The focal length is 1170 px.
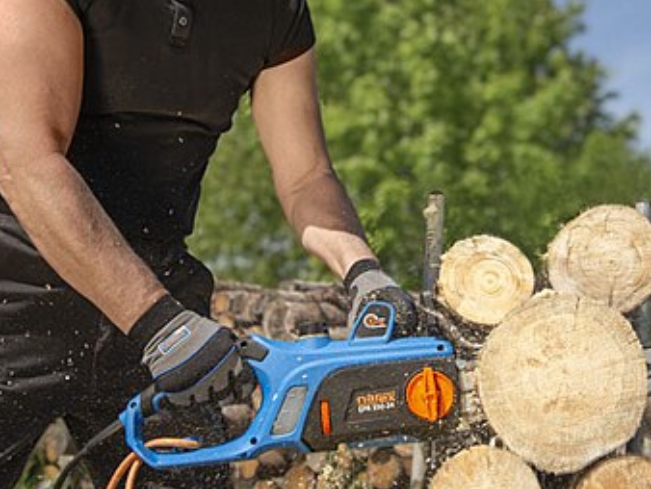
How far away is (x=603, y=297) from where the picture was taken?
120 inches

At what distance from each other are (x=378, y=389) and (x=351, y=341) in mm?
112

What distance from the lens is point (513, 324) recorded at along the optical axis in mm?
2776

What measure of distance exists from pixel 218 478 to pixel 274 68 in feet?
3.32

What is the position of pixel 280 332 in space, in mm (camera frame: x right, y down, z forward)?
(-172, 337, 4533)

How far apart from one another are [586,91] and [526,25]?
1.37 meters

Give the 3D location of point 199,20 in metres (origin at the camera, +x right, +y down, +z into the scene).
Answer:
(-0.29, -0.51, 2.67)

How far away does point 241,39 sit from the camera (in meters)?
2.77

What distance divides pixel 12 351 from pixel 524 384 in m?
1.16

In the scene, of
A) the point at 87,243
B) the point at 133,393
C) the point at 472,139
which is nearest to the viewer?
the point at 87,243

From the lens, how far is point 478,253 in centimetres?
324

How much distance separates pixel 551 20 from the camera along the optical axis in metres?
17.9

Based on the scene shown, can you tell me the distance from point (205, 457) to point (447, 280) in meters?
1.08

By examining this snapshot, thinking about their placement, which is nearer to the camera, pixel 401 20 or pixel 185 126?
pixel 185 126

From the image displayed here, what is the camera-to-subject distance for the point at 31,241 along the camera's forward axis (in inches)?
100

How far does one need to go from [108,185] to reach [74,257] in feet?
1.35

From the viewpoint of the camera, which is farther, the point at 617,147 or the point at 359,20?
the point at 359,20

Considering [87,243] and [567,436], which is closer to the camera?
[87,243]

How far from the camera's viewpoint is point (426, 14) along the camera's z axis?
14131mm

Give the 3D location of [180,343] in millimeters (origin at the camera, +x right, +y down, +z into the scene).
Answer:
(-272, 186, 2227)

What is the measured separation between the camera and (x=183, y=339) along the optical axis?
7.32 feet

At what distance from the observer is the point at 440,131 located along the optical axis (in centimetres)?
1250

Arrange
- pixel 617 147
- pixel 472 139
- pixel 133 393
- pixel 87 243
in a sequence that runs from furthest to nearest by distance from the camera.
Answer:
pixel 472 139 > pixel 617 147 > pixel 133 393 > pixel 87 243
